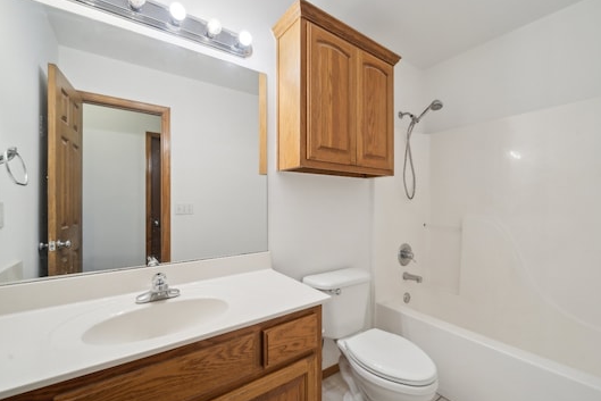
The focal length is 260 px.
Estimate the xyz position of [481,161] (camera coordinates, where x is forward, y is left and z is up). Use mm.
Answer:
(1905, -1426, 302)

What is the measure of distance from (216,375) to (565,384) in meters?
1.46

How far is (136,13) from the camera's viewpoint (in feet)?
3.81

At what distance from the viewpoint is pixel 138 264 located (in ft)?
3.78

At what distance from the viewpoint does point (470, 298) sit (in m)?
1.87

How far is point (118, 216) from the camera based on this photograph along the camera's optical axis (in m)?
1.15

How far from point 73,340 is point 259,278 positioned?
664mm

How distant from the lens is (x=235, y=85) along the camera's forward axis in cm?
141

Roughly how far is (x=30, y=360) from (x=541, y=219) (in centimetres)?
245

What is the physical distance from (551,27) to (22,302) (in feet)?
10.2

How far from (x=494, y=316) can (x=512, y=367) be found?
65 cm

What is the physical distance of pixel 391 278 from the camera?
77.5 inches

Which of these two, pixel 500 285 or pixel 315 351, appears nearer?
pixel 315 351

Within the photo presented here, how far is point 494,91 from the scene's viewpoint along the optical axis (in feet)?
6.28

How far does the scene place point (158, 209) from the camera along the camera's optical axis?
1218 mm

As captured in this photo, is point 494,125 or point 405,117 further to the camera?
point 405,117

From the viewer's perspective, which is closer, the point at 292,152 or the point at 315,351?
the point at 315,351

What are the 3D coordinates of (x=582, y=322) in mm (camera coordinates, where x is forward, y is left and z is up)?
(1386, -1679, -722)

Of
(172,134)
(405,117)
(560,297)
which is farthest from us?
(405,117)

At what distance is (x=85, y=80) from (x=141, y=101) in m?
0.18

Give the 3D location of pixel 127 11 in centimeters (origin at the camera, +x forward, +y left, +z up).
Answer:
(114, 71, 78)

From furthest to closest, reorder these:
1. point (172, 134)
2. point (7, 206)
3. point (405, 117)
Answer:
point (405, 117) → point (172, 134) → point (7, 206)

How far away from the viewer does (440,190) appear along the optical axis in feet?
7.14
